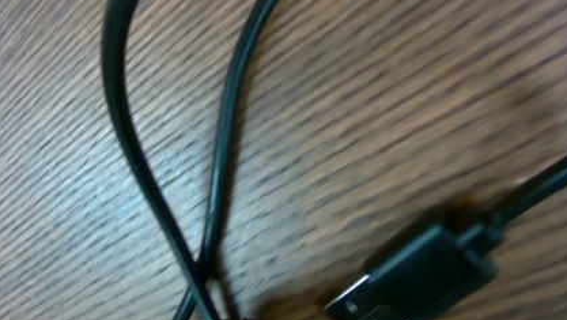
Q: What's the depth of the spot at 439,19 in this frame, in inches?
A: 3.1
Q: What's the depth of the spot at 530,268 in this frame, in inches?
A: 3.1
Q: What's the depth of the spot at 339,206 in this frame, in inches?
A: 3.5
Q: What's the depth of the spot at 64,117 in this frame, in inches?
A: 4.2
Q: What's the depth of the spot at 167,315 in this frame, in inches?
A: 4.2
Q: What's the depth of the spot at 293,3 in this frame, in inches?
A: 3.3
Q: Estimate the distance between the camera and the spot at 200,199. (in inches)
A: 3.9
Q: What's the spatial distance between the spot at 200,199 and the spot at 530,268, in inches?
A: 2.6
